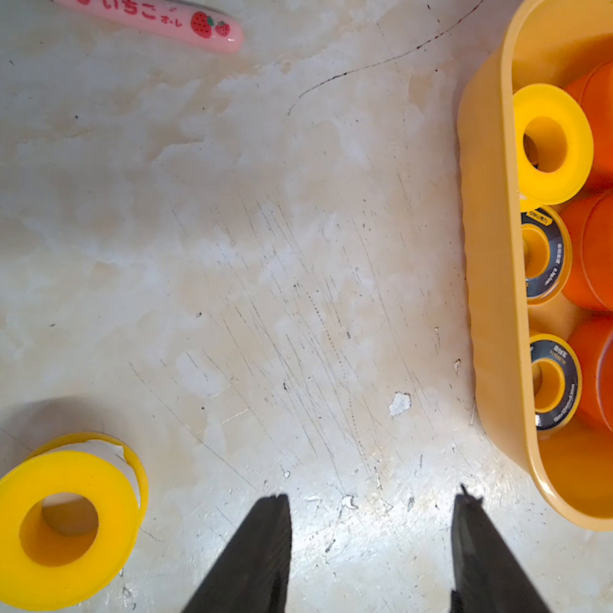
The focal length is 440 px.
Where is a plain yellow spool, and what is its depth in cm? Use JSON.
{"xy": [41, 571], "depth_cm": 16.9}
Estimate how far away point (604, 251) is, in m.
0.24
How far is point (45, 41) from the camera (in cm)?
19.5
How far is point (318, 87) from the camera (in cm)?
23.2
